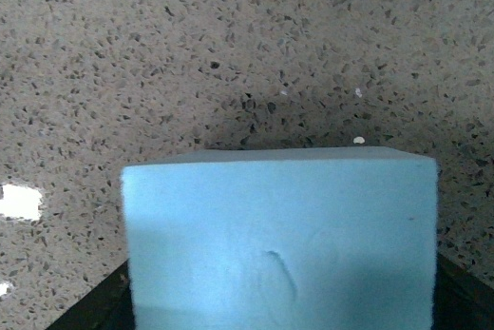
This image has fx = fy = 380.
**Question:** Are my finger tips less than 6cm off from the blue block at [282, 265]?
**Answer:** Yes

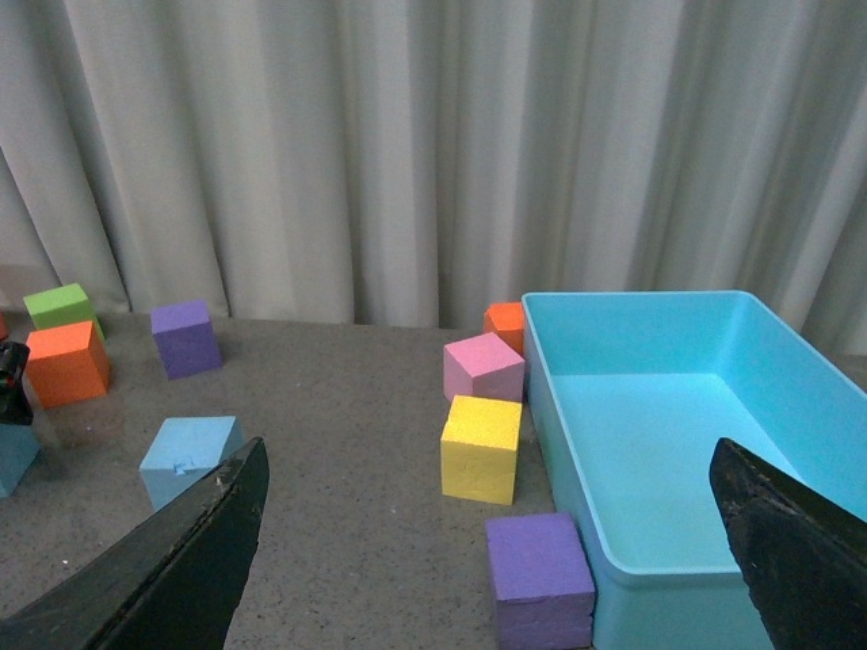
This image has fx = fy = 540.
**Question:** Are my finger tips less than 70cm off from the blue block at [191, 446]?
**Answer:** Yes

